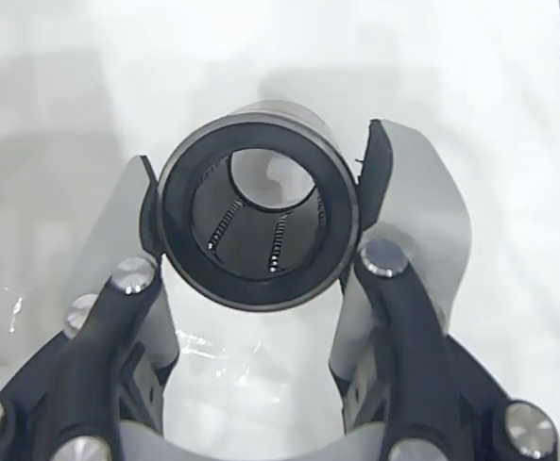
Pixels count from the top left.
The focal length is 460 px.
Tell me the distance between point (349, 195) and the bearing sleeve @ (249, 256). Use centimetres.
roughly 3.7 centimetres

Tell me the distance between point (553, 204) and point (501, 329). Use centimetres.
roughly 6.0 centimetres

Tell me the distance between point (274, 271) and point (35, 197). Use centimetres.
roughly 14.1 centimetres

